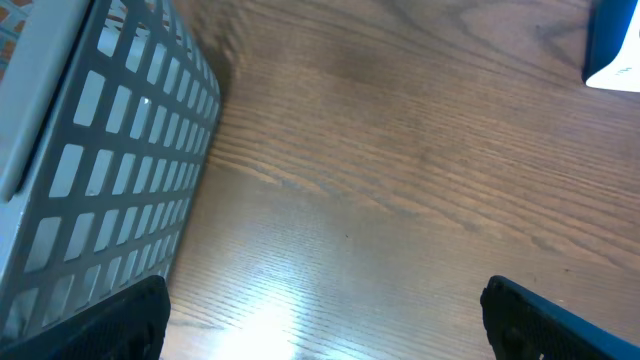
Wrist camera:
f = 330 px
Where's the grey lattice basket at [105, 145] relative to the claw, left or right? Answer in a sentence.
To grasp the grey lattice basket at [105, 145], the jaws have to slide left.
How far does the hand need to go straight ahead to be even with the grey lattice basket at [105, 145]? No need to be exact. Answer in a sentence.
Moving straight along its axis, the tool tip reaches the level of the grey lattice basket at [105, 145] after 10 cm.
